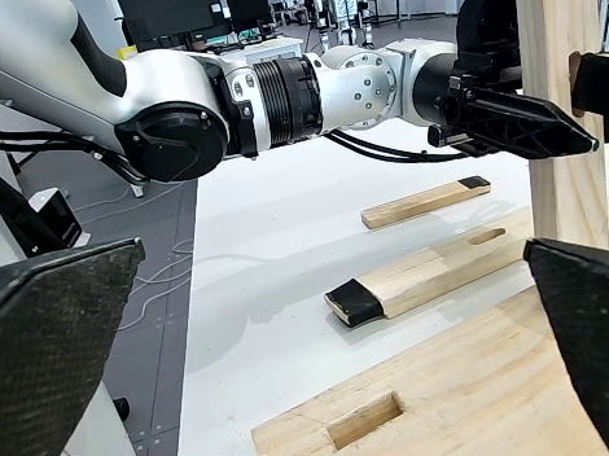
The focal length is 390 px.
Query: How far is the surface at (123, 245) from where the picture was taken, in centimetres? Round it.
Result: 9 cm
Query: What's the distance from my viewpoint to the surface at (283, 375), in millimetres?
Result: 252 mm
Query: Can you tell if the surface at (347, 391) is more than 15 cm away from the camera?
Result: yes
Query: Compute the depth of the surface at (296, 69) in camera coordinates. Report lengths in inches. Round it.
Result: 11 in
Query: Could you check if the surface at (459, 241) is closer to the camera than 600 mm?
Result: yes
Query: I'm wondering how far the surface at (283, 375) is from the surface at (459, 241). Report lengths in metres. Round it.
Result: 0.17 m
